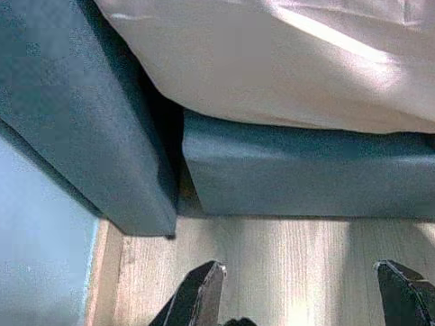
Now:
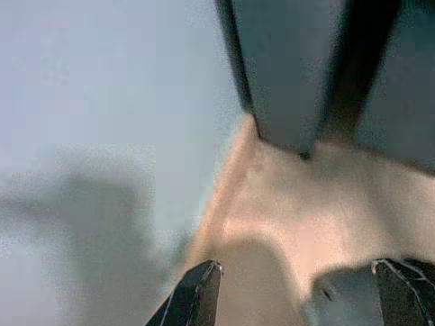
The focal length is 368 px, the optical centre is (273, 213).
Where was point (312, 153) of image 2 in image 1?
[176, 231]
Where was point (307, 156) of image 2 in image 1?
[172, 235]
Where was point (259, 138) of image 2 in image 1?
[124, 234]
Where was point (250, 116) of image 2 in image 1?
[106, 220]
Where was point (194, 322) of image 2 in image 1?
on the gripper
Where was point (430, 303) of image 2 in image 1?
on the gripper
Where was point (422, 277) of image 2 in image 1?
on the gripper
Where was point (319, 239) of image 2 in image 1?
hidden
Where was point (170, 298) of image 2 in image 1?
on the gripper
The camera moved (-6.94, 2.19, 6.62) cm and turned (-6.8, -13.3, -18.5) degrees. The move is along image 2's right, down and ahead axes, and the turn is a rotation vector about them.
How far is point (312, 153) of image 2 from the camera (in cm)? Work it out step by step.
Same point in image 1: (176, 231)
Lens distortion: small
With the camera's turn undone = (176, 231) rotated by (6.8, 13.3, 18.5) degrees = (268, 171)
Disparity in x = 268 − 312 = -44 px
Pixels from centre = 268 − 273 = -5 px
Depth = (focal length × move right − pixels from centre × move ahead) / disparity = (368 × (-6.94) − (-5) × 6.62) / (-44) = (-2553.92 − (-33.1)) / (-44) = -2520.82 / (-44) = 57.3 cm
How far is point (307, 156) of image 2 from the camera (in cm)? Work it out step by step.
Same point in image 1: (172, 235)
Lens distortion: small
With the camera's turn undone = (172, 235) rotated by (6.8, 13.3, 18.5) degrees = (264, 173)
Disparity in x = 264 − 307 = -43 px
Pixels from centre = 264 − 273 = -9 px
Depth = (focal length × move right − pixels from centre × move ahead) / disparity = (368 × (-6.94) − (-9) × 6.62) / (-43) = (-2553.92 − (-59.58)) / (-43) = -2494.34 / (-43) = 58.0 cm
